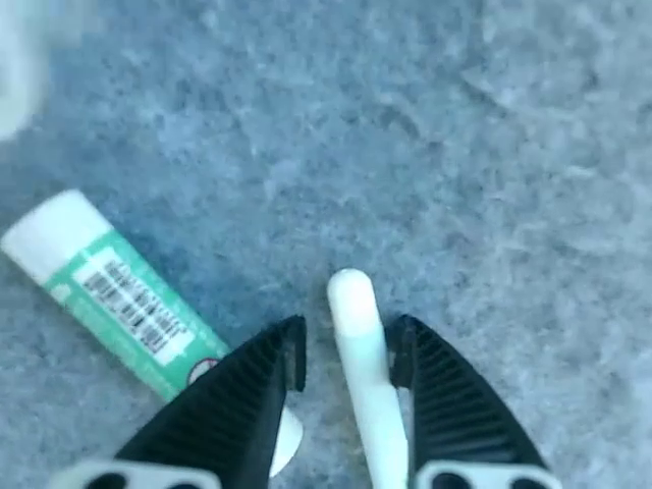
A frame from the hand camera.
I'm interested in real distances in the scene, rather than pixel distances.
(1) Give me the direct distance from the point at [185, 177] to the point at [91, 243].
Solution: 26 millimetres
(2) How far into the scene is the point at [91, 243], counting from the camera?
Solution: 98 millimetres
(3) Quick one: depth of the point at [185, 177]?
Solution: 110 millimetres
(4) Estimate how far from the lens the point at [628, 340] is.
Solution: 122 millimetres
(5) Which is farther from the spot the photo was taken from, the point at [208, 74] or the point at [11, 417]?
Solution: the point at [11, 417]
